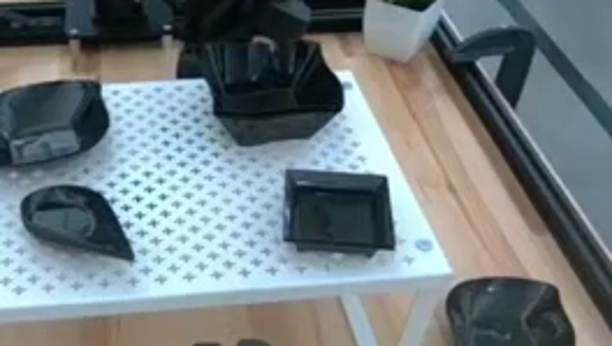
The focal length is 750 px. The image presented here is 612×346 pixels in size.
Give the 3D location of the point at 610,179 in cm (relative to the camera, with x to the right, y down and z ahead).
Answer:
(79.5, 2.7, 219.1)

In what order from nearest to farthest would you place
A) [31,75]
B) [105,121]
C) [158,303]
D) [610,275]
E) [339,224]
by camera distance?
[158,303], [339,224], [105,121], [610,275], [31,75]

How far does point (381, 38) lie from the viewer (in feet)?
2.878

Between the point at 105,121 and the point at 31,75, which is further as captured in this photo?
the point at 31,75

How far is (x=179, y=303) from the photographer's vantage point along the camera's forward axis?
40.8cm

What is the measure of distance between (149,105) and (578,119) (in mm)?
2075

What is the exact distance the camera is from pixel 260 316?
1.887 ft

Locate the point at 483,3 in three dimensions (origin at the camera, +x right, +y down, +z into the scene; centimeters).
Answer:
(61.6, -60.2, 294.1)

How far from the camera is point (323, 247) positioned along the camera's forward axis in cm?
43.0

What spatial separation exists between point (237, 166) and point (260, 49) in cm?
8.7

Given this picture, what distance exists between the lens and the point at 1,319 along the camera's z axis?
15.00 inches

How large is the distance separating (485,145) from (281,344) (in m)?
0.333

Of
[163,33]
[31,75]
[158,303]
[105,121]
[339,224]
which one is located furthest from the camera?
[163,33]

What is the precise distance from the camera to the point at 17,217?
17.02 inches

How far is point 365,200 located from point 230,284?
0.100 meters

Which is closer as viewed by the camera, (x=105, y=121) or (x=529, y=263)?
(x=105, y=121)

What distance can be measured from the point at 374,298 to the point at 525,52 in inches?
15.80

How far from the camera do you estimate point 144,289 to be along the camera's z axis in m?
0.404

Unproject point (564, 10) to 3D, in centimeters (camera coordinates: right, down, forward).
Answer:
(89.7, -57.0, 296.0)

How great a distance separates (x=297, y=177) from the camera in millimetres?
465

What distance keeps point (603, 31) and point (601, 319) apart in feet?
8.009

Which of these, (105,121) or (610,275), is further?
(610,275)

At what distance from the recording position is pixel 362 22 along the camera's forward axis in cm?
87.8
